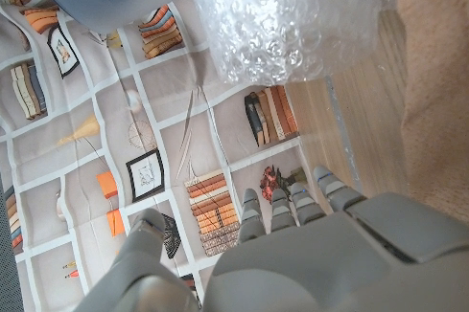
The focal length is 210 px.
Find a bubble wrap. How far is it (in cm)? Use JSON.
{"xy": [286, 38], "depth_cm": 11.2}
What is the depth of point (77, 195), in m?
0.59
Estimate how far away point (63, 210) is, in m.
0.59
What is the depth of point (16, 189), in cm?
62.1
